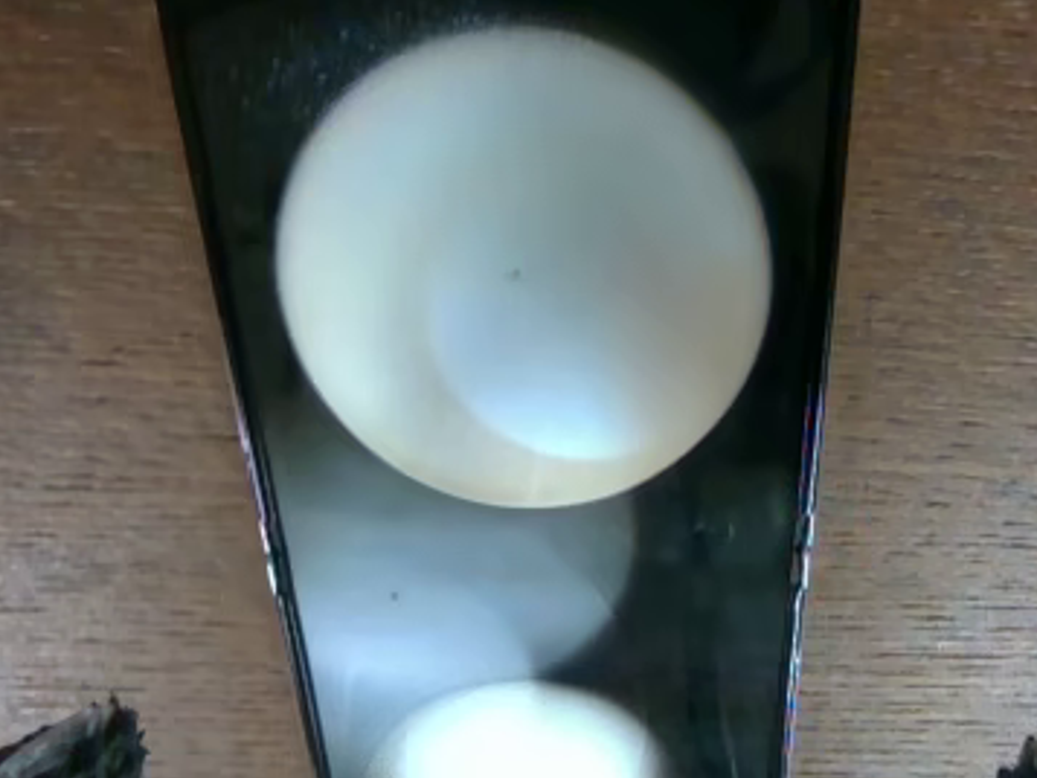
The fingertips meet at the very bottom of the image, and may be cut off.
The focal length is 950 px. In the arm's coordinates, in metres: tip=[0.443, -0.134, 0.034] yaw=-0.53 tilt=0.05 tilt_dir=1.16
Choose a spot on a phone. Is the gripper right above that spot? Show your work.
Phone: at (544, 645)
Spot straight below the gripper: (589, 590)
Offset right in the image ≈ -0.006 m
Offset up in the image ≈ -0.009 m
Image right, in the arm's axes = (cos(yaw), sin(yaw)) = (cos(-0.53), sin(-0.53)) = (0.863, -0.506)
Image up, in the arm's axes = (-sin(yaw), cos(yaw)) = (0.506, 0.863)
Move = offset right × image right + offset up × image up = -0.006 × (0.863, -0.506) + (-0.009) × (0.506, 0.863) = (-0.010, -0.005) m
New position = tip + move = (0.443, -0.134) + (-0.010, -0.005) = (0.433, -0.139) m
Distance to move = √((-0.010)² + (-0.005)²) = 0.011 m
Lined up (within 0.02 m)? 0.011 < 0.02, so yes
